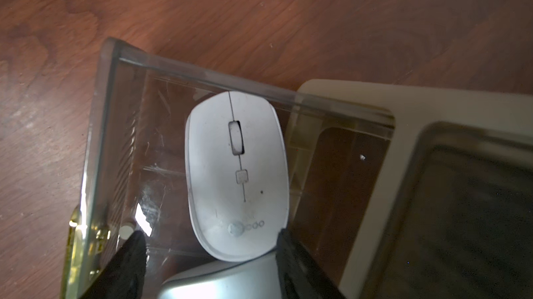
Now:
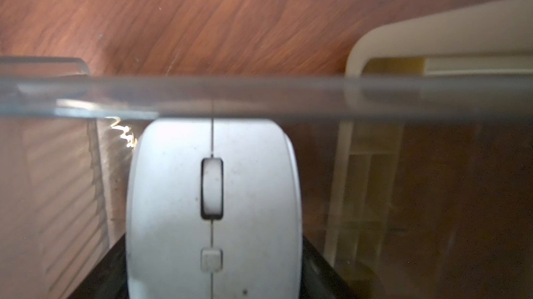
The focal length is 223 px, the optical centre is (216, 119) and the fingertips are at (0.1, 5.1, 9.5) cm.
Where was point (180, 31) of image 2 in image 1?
[219, 52]
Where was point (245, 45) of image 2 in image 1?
[254, 71]
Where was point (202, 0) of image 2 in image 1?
[236, 37]
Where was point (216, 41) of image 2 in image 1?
[238, 64]
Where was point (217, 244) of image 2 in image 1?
[244, 167]
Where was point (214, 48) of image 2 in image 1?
[236, 67]
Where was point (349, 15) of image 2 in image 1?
[313, 70]
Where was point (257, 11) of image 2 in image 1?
[265, 53]
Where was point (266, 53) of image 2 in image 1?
[265, 79]
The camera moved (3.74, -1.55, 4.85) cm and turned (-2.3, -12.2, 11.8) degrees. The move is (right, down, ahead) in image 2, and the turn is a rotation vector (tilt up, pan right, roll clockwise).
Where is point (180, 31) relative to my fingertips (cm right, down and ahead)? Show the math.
Same point in image 1: (219, 52)
Lens distortion: small
Corrected for the turn = (219, 52) rotated by (2.3, 12.2, -11.8) degrees = (252, 37)
Parallax in x = 252 − 180 = 72 px
Pixels from centre = 252 − 216 = 36 px
Depth = (focal length × move right − pixels from centre × move ahead) ÷ parallax = (223 × 3.74 − 36 × 4.85) ÷ 72 = (834.02 − 174.6) ÷ 72 = 659.42 ÷ 72 = 9.2 cm
Right of the camera ≈ -1.5 cm
Down from the camera ≈ -3.4 cm
Offset = (right, down, depth) − fingertips = (-1.5, -3.4, 9.2) − (0.1, 5.1, 9.5) = (-1.6, -8.5, -0.3) cm
If I closed now, would that point be between the fingertips? no
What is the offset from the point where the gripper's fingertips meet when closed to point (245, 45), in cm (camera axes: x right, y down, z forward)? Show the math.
Same point in image 1: (254, 71)
Lens distortion: small
Corrected for the turn = (254, 71) rotated by (2.3, 12.2, -11.8) degrees = (293, 46)
Parallax in x = 293 − 245 = 48 px
Pixels from centre = 293 − 216 = 77 px
Depth = (focal length × move right − pixels from centre × move ahead) ÷ parallax = (223 × 3.74 − 77 × 4.85) ÷ 48 = (834.02 − 373.45) ÷ 48 = 460.57 ÷ 48 = 9.6 cm
Right of the camera ≈ 1.3 cm
Down from the camera ≈ -3.0 cm
Offset = (right, down, depth) − fingertips = (1.3, -3.0, 9.6) − (0.1, 5.1, 9.5) = (1.2, -8.1, 0.1) cm
If I closed now, would that point be between the fingertips? no
